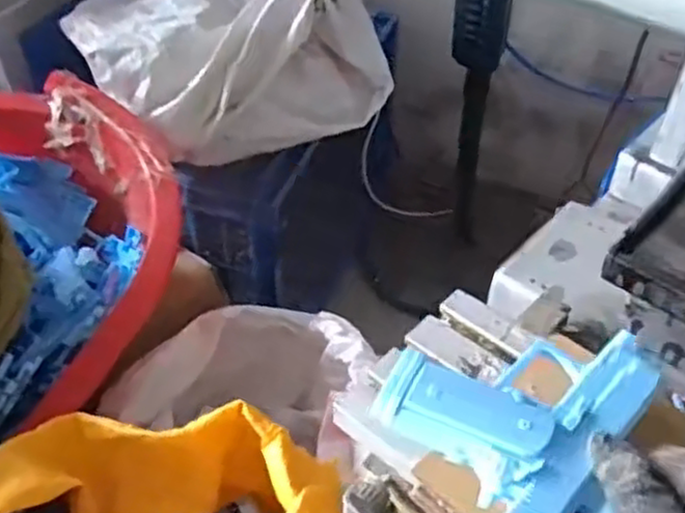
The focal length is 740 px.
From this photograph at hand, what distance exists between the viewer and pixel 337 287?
189.7 centimetres

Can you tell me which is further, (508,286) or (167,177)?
(167,177)

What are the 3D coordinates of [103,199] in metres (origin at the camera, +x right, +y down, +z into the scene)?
(-0.370, -0.086, 1.137)

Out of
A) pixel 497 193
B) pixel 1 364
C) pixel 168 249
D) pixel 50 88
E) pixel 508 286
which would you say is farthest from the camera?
pixel 497 193

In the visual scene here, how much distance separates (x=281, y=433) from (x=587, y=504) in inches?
10.67

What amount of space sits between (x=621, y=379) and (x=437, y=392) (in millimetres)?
99

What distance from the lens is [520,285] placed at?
1.932ft

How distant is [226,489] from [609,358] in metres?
0.348

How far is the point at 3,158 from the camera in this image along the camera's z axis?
1129mm

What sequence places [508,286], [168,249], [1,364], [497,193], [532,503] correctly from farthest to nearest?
[497,193]
[168,249]
[1,364]
[508,286]
[532,503]

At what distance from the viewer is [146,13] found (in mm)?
1156

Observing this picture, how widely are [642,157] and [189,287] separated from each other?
61.5 cm

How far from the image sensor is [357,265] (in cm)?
190.2

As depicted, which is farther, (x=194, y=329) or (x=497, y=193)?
(x=497, y=193)

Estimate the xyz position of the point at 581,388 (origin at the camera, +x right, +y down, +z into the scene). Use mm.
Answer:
(120, 67, 370)

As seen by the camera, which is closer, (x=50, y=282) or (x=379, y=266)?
(x=50, y=282)

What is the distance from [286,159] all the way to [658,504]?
1129 millimetres

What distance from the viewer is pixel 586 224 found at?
0.625m

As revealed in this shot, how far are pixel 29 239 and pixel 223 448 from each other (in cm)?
52.0

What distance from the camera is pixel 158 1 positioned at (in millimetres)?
1173

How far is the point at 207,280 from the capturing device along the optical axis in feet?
3.535

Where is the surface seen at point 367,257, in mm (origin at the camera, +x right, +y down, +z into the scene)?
(64, 6, 1906)

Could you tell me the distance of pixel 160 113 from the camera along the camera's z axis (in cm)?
103.3
